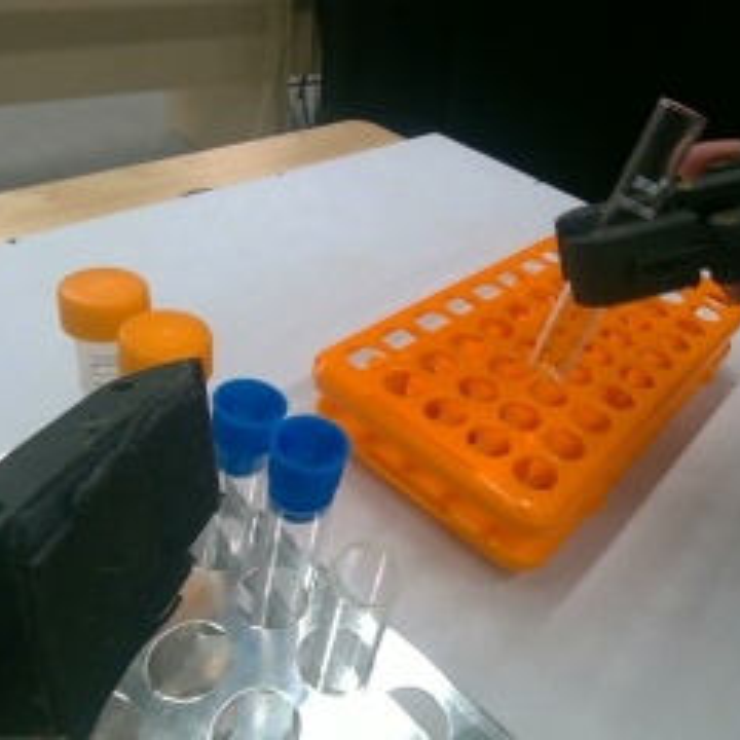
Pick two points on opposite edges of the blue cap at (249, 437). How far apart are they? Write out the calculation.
Actual size ≈ 2.1 cm
Endpoints: (249, 380), (249, 473)
Size in pixels = 473 - 380 = 93 px
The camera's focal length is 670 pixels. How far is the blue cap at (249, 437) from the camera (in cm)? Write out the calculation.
Depth = focal length * actual size / size in pixels = 670 * 2.1 / 93 = 15.1 cm
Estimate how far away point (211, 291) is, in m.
0.39
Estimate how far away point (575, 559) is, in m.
0.29
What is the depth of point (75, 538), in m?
0.06
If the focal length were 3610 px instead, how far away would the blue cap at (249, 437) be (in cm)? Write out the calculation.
Depth = focal length * actual size / size in pixels = 3610 * 2.1 / 93 = 81.5 cm
